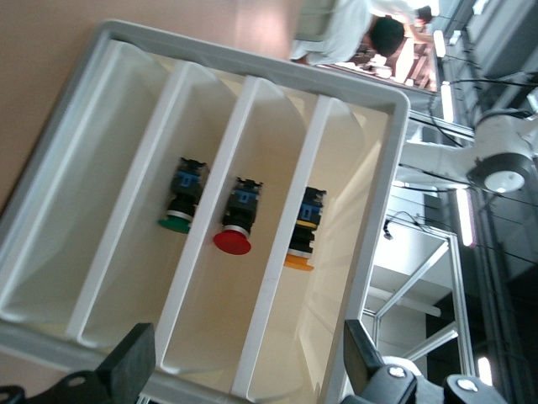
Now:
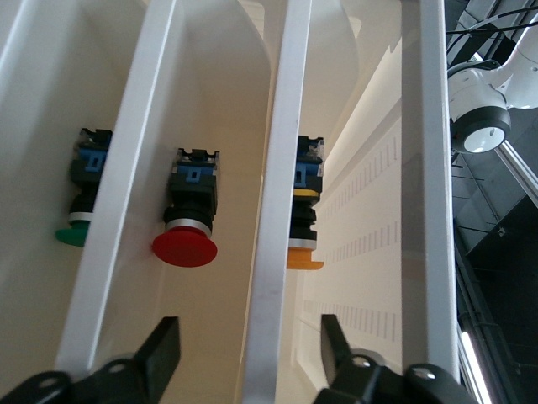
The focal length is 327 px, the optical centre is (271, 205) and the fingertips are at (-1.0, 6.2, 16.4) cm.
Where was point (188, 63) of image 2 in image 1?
[252, 128]
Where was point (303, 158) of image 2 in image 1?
[311, 202]
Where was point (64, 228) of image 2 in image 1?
[164, 218]
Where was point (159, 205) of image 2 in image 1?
[221, 213]
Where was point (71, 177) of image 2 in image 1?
[171, 187]
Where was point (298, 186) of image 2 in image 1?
[305, 219]
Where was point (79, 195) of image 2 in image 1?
[174, 199]
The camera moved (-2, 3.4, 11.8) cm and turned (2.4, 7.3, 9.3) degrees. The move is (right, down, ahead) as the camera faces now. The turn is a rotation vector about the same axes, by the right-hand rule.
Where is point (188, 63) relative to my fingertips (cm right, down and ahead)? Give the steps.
Match in image 1: (252, 128)
Lens distortion: small
With the camera's turn undone = (252, 128) rotated by (-2.4, -7.3, -9.3) degrees = (199, 149)
Shift in y = 149 - 63 = 86 px
Pixels from centre = 149 - 205 = -56 px
Depth = (focal length * move down - pixels from centre * move ahead) / shift = (327 * 3.4 - (-56) * 11.8) / 86 = (1111.8 - (-660.8)) / 86 = 1772.6 / 86 = 20.6 cm
Right of the camera = (x - centre x) * depth / focal length = (188 - 271) * 20.6 / 327 = -5.2 cm
Down from the camera = (y - centre y) * depth / focal length = (63 - 205) * 20.6 / 327 = -8.9 cm
From the fingertips = (right, down, depth) - fingertips = (-5.2, -8.9, 20.6) - (-1.0, 6.2, 16.4) = (-4.2, -15.1, 4.2) cm
Between the fingers? no
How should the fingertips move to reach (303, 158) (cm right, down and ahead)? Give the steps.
Match in image 1: (311, 202)
Lens distortion: small
With the camera's turn undone = (311, 202) rotated by (-2.4, -7.3, -9.3) degrees = (269, 213)
Shift in y = 213 - 158 = 55 px
Pixels from centre = 213 - 205 = 8 px
Depth = (focal length * move down - pixels from centre * move ahead) / shift = (327 * 3.4 - 8 * 11.8) / 55 = (1111.8 - 94.4) / 55 = 1017.4 / 55 = 18.5 cm
Right of the camera = (x - centre x) * depth / focal length = (303 - 271) * 18.5 / 327 = 1.8 cm
Down from the camera = (y - centre y) * depth / focal length = (158 - 205) * 18.5 / 327 = -2.7 cm
From the fingertips = (right, down, depth) - fingertips = (1.8, -2.7, 18.5) - (-1.0, 6.2, 16.4) = (2.8, -8.9, 2.1) cm
Between the fingers? no
